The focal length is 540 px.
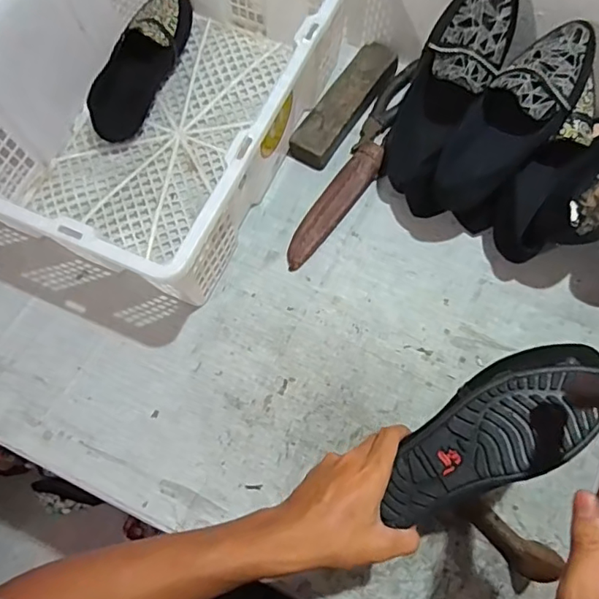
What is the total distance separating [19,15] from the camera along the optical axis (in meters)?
0.649

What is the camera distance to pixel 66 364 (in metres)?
0.645

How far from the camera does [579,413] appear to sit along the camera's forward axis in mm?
398

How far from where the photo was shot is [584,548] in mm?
291

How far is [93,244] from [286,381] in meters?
0.252

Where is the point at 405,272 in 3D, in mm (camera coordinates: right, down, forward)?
(134, -33, 669)

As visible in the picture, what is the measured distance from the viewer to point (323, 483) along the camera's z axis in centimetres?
41.6

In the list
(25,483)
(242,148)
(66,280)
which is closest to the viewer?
(242,148)

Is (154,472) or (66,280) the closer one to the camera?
(154,472)

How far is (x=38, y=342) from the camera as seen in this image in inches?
26.01

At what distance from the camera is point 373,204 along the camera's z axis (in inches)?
27.56

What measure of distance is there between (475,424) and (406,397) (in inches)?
7.72

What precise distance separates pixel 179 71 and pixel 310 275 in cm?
35.6

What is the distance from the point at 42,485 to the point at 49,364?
2.425 ft

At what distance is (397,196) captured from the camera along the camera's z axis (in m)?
0.700

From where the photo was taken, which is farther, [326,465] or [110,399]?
[110,399]

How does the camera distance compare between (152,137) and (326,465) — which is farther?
(152,137)

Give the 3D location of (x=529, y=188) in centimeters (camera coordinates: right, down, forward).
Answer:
(27.6, -13.0, 63.8)

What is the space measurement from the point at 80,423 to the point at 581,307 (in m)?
0.600

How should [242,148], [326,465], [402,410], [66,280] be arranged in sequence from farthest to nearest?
[66,280]
[402,410]
[242,148]
[326,465]

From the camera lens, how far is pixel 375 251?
67.9cm

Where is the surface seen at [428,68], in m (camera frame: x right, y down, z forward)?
(0.153, -0.270, 0.645)

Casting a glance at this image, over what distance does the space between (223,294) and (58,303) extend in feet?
0.654
